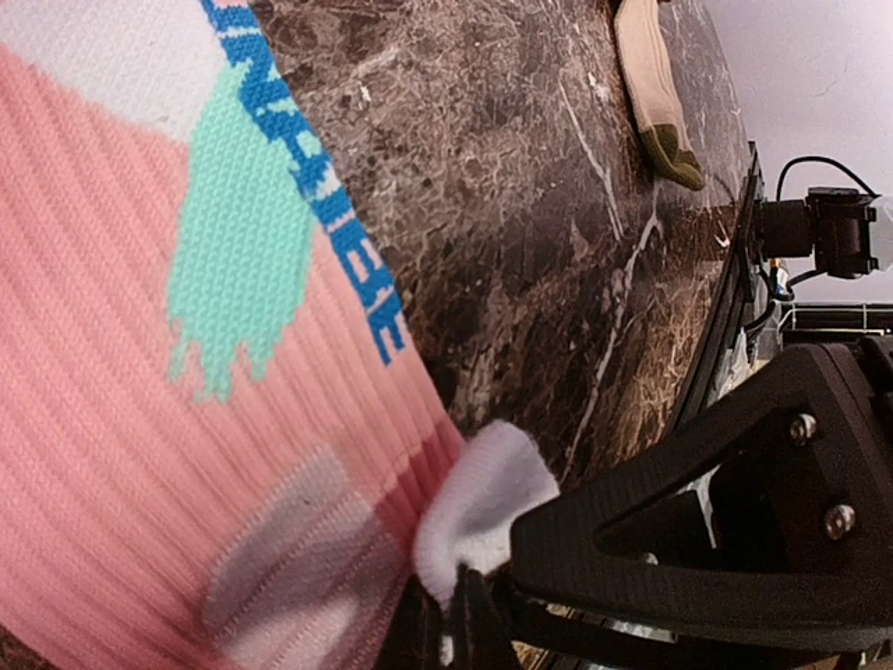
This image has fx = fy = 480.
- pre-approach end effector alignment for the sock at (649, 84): Right 0.111 metres; up 0.120 metres
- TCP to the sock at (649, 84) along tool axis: 0.186 metres
